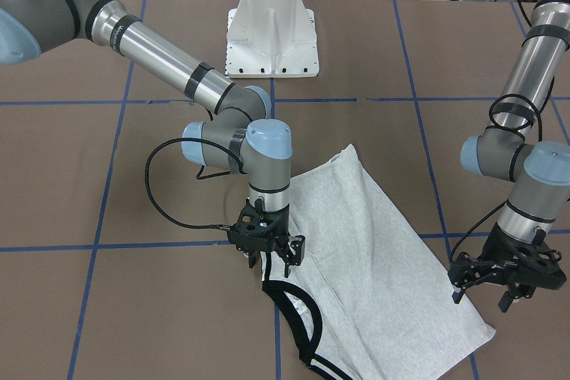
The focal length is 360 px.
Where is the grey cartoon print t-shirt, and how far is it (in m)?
(380, 310), 0.770 m
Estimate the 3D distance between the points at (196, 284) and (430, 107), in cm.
76.6
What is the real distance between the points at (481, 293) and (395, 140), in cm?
42.2
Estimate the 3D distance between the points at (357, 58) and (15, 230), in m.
0.975
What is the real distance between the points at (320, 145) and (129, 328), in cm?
60.3
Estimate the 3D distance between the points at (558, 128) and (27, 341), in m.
1.375
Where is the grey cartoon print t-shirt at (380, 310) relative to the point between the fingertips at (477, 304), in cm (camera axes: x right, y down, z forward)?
-17.0, 3.5, 7.4
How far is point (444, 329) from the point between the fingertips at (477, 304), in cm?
9.7
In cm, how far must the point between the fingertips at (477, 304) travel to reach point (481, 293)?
12.7
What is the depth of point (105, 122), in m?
0.949
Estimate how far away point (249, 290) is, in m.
0.785
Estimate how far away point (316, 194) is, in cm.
87.7
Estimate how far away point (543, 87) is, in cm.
69.7
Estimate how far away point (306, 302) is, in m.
0.777
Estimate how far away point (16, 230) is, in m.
0.818
